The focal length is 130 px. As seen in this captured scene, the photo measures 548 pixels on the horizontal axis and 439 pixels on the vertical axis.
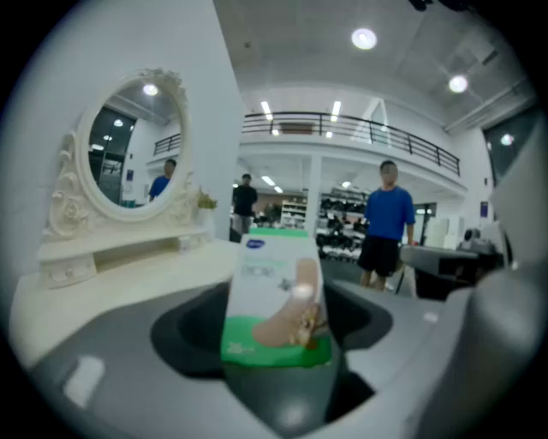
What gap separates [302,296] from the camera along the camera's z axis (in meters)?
0.08

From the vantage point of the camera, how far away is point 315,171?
2629mm

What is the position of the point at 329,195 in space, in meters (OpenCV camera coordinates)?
(1.257, -0.576, 2.762)

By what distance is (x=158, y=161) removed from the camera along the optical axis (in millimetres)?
2465

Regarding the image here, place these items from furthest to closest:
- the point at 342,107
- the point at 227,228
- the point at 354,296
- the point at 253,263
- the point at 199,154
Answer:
the point at 342,107
the point at 227,228
the point at 199,154
the point at 253,263
the point at 354,296

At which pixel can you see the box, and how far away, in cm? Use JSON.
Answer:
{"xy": [278, 300], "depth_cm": 7.5}

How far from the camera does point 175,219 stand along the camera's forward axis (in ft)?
1.90

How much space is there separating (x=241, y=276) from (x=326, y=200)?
300.3 centimetres

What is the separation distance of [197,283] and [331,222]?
9.488ft

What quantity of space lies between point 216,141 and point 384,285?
205.0cm

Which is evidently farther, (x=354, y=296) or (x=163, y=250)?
(x=163, y=250)

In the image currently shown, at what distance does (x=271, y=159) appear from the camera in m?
3.32

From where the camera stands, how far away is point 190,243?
1.783 feet

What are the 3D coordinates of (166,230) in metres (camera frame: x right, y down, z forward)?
(-0.501, 0.046, 0.502)

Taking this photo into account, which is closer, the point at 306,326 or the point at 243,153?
the point at 306,326

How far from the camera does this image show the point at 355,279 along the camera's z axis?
192.5 cm

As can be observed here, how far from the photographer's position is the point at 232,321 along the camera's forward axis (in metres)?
0.07

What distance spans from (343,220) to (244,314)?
315.3 cm
